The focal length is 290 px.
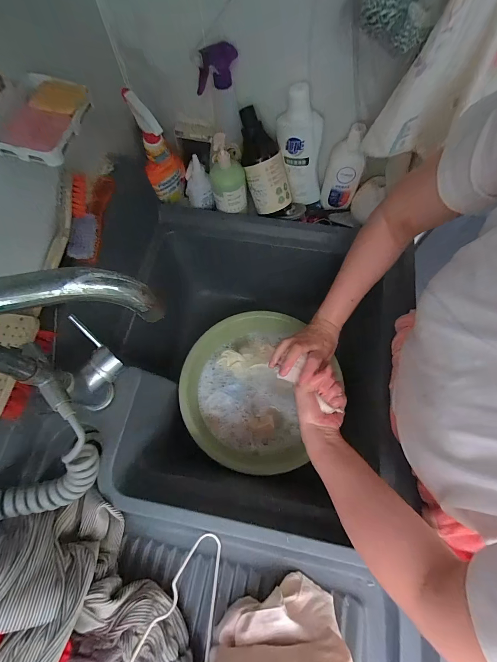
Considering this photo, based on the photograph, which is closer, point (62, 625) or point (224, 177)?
point (62, 625)

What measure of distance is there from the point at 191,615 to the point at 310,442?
0.876ft

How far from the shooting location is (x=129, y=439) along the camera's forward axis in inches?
19.63

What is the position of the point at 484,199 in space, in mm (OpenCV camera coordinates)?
(255, -142, 309)

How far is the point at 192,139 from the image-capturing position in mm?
632

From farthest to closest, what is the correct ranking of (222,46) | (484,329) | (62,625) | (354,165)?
(354,165) → (222,46) → (62,625) → (484,329)

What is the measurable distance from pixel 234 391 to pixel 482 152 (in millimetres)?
576

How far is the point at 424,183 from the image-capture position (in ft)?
1.254

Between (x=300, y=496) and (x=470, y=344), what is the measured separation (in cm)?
37.8

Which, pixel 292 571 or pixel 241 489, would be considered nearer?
pixel 292 571

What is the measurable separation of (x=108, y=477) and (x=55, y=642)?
0.162 metres

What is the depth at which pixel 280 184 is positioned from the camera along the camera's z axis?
0.619 m

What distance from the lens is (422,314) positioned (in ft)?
1.070

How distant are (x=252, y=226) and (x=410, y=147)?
324 millimetres

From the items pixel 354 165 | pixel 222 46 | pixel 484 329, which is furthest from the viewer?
pixel 354 165

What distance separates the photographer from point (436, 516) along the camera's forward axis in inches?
15.65

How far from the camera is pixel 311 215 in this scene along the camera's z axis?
0.687 metres

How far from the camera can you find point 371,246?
0.457 metres

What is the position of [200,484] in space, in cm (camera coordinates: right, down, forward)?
(-8.0, 25.8, 48.0)

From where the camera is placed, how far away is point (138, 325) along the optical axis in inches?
23.42

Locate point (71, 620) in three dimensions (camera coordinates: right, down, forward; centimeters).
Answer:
(-18.6, 30.3, 29.9)

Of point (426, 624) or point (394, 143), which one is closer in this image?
point (426, 624)

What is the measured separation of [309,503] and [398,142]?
2.036ft
